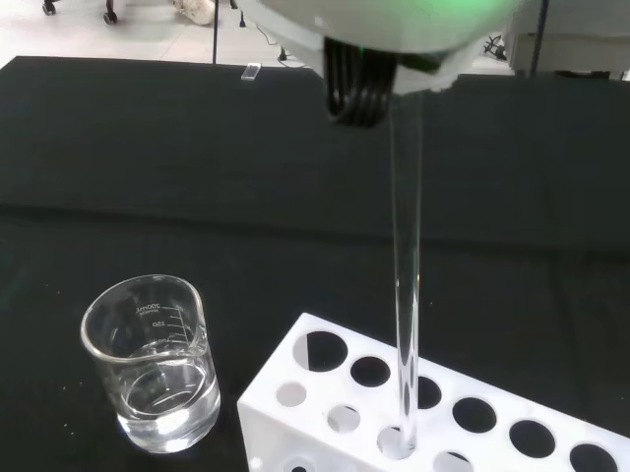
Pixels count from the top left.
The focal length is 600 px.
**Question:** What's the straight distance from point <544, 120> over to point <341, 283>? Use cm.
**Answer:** Estimated: 34.8 cm.

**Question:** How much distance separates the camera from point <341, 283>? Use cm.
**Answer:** The camera is 50.0 cm from point <341, 283>.

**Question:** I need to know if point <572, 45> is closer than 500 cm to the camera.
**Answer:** Yes

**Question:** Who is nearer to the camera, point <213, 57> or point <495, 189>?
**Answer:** Closer: point <495, 189>

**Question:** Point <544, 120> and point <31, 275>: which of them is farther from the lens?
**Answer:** It would be point <544, 120>.

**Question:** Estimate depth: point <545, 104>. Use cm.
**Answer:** Around 71.5 cm.

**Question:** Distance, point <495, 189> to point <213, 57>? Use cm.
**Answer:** 201.3 cm

